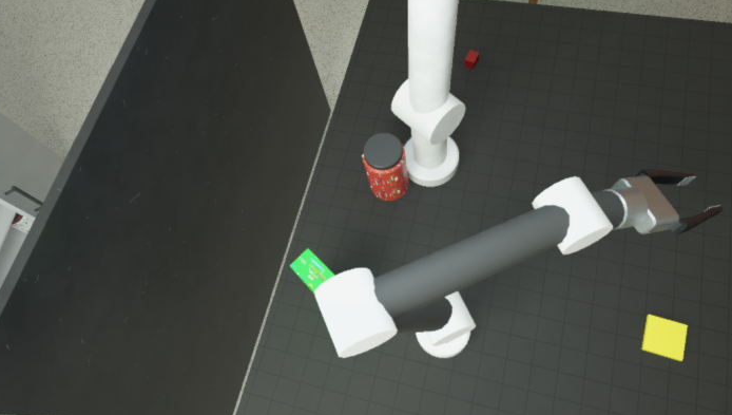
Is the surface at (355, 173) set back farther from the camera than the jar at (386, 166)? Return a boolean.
true
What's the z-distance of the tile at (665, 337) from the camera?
That's 0.943 m.
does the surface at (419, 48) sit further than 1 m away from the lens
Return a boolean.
false
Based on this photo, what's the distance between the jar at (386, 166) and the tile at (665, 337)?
I'd say 0.546 m.
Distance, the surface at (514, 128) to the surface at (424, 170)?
Roughly 0.213 m.
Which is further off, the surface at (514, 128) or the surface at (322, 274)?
That would be the surface at (514, 128).
